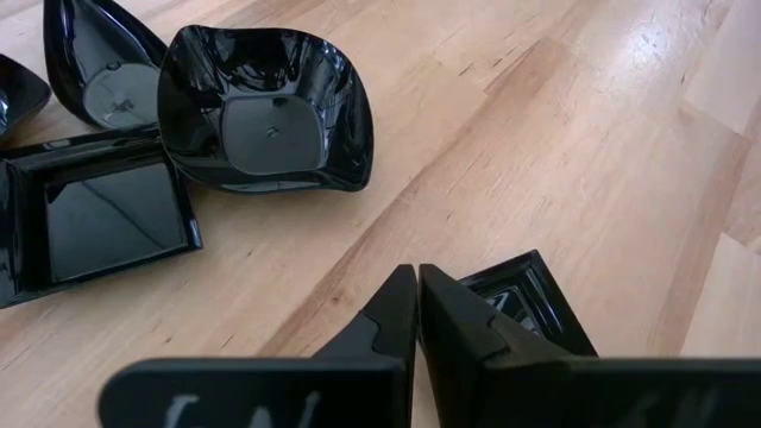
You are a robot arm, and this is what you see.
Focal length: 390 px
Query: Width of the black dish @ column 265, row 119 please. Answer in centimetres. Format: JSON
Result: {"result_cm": 8.5}
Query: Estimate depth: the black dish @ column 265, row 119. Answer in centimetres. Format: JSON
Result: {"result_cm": 18.3}
